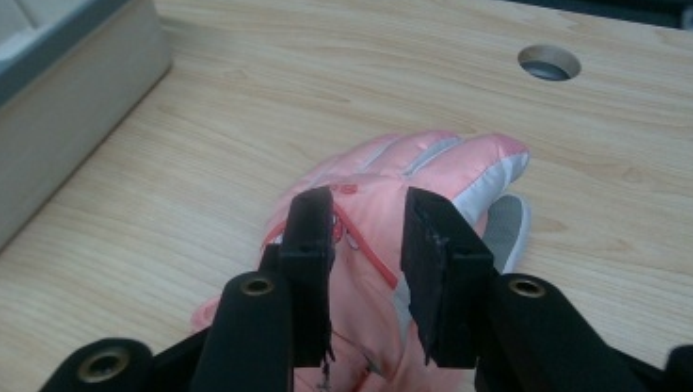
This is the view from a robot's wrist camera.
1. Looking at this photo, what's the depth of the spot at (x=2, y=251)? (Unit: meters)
around 0.243 m
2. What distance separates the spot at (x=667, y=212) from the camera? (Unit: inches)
around 10.3 in
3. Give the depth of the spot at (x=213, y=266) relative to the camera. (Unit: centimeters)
around 23.8 cm
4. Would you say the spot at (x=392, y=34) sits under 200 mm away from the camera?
nope
